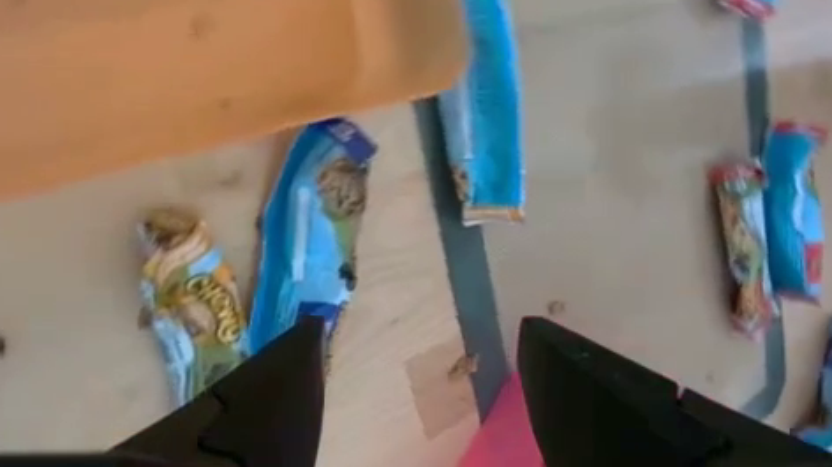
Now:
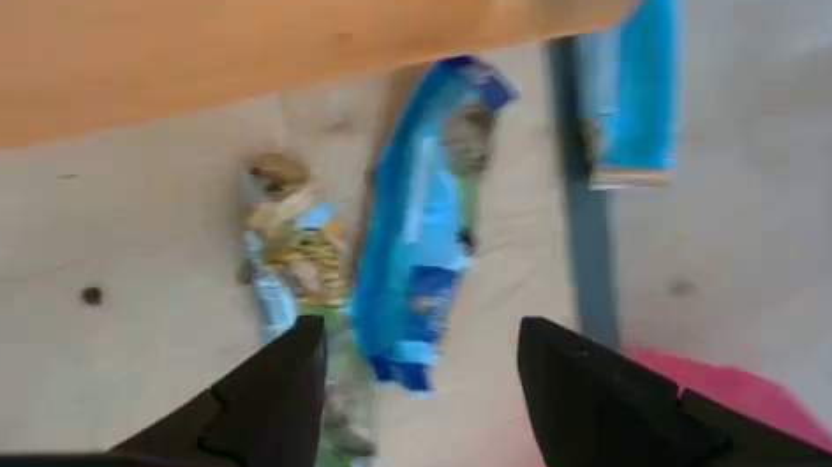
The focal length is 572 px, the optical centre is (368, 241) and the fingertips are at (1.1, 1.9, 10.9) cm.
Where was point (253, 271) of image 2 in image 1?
[150, 315]
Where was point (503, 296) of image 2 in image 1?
[387, 325]
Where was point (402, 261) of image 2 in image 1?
[290, 298]
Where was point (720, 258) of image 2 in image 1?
[588, 279]
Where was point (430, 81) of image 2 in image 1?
[306, 140]
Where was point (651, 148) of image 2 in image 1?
[506, 188]
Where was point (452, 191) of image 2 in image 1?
[330, 233]
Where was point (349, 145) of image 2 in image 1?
[238, 198]
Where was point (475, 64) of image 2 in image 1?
[343, 123]
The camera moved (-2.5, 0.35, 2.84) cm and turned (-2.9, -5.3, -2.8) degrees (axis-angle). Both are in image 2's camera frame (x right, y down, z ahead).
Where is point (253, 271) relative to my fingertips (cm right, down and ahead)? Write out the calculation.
In image 1: (150, 315)
Lens distortion: small
Corrected for the turn = (150, 315) rotated by (2.9, 5.3, 2.8) degrees = (207, 275)
Shift in x = 207 − 253 = -46 px
Pixels from centre = 207 − 368 = -161 px
Depth = (focal length × move right − pixels from centre × move ahead) / shift = (572 × (-2.5) − (-161) × 2.84) / (-46) = (-1430 − (-457.24)) / (-46) = -972.76 / (-46) = 21.1 cm
Right of the camera = (x − centre x) × depth / focal length = (253 − 368) × 21.1 / 572 = -4.2 cm
Down from the camera = (y − centre y) × depth / focal length = (271 − 241) × 21.1 / 572 = 1.1 cm
From the fingertips = (right, down, depth) − fingertips = (-4.2, 1.1, 21.1) − (1.1, 1.9, 10.9) = (-5.3, -0.8, 10.2) cm
Between the fingers? no
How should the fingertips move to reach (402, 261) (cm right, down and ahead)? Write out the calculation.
In image 1: (290, 298)
Lens distortion: small
Corrected for the turn = (290, 298) rotated by (2.9, 5.3, 2.8) degrees = (342, 266)
Shift in x = 342 − 402 = -60 px
Pixels from centre = 342 − 368 = -26 px
Depth = (focal length × move right − pixels from centre × move ahead) / shift = (572 × (-2.5) − (-26) × 2.84) / (-60) = (-1430 − (-73.84)) / (-60) = -1356.16 / (-60) = 22.6 cm
Right of the camera = (x − centre x) × depth / focal length = (402 − 368) × 22.6 / 572 = 1.3 cm
Down from the camera = (y − centre y) × depth / focal length = (261 − 241) × 22.6 / 572 = 0.8 cm
From the fingertips = (right, down, depth) − fingertips = (1.3, 0.8, 22.6) − (1.1, 1.9, 10.9) = (0.2, -1.1, 11.7) cm
Between the fingers? no
